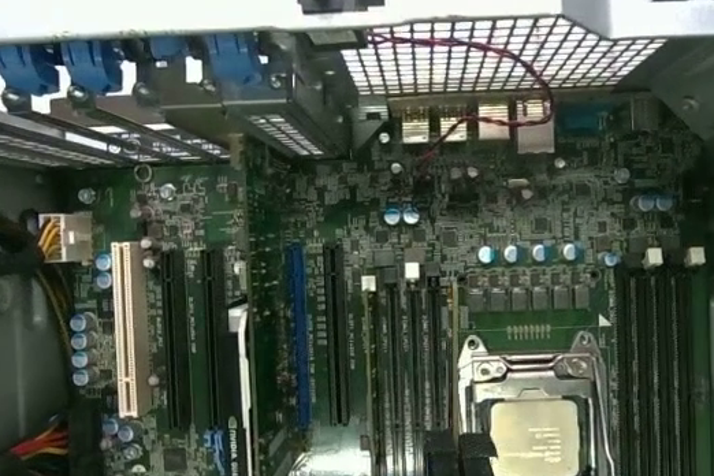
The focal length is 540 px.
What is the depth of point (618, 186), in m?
0.271
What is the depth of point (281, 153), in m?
0.243
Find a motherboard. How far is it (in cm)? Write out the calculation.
Pixel: (285, 322)
Edge pixels: (73, 363), (692, 316)
Apparent size = sqrt((692 - 73)^2 + (363 - 316)^2) = 621 px
Actual size: about 30.8 cm
Distance = focal length * actual size / apparent size = 540 * 30.8 / 621 = 26.8 cm
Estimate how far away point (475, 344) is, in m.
0.272
